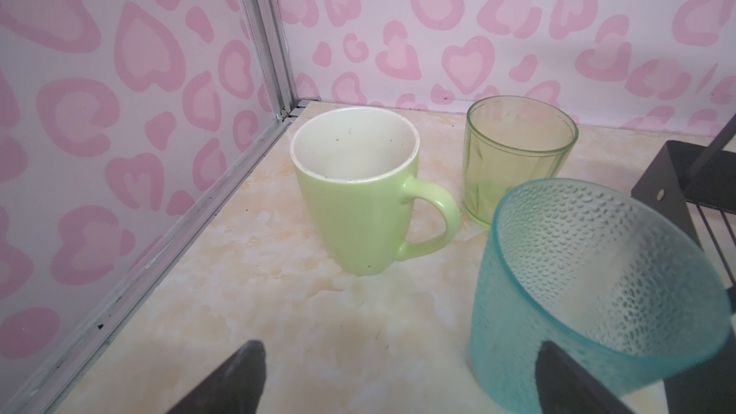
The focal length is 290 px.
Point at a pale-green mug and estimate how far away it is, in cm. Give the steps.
Pixel: (355, 149)
Endpoints: (341, 108), (404, 259)
Apparent size = √((404 - 341)² + (259 - 108)²) = 164 px
Actual size ≈ 11.7 cm
Depth = focal length × actual size / apparent size = 290 × 11.7 / 164 = 20.7 cm
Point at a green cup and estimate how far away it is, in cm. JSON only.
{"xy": [539, 131], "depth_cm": 25.8}
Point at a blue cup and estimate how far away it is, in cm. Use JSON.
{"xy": [596, 278], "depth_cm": 15.5}
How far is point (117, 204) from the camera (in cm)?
26.8
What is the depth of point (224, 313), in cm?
21.1
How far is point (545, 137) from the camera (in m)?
0.253
